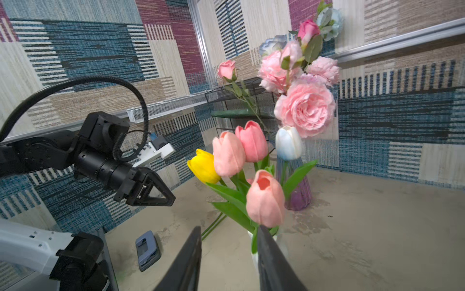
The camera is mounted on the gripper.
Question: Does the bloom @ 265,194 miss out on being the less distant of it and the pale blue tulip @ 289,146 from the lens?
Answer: no

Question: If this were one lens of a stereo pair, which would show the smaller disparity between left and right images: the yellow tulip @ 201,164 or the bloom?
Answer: the yellow tulip

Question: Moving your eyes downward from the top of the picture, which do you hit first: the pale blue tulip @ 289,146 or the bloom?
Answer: the pale blue tulip

